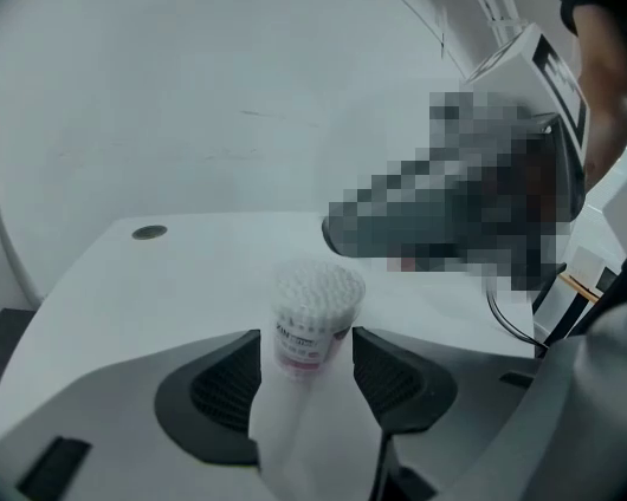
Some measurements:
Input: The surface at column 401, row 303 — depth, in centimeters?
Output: 22.8
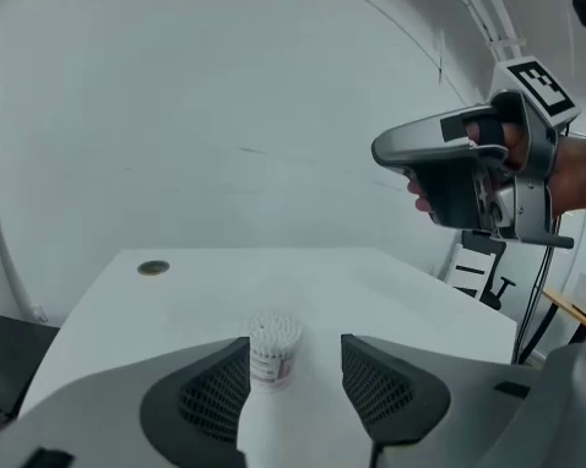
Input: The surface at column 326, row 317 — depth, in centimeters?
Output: 29.1
